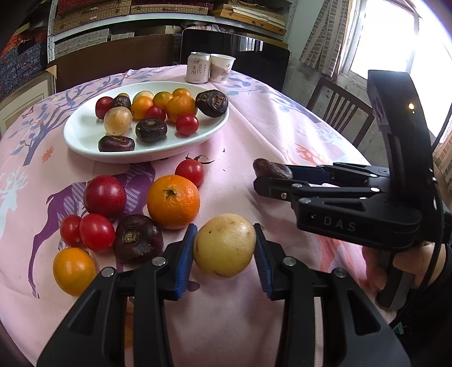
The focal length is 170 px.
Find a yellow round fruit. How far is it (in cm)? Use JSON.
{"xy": [225, 245], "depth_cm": 8.9}
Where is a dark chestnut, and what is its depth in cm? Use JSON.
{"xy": [137, 238], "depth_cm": 11.2}
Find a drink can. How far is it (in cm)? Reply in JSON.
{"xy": [198, 68], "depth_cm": 38.5}
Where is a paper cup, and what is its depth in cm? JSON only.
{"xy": [222, 68], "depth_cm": 40.5}
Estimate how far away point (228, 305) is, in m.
0.11
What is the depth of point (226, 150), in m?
0.23
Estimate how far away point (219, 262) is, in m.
0.09
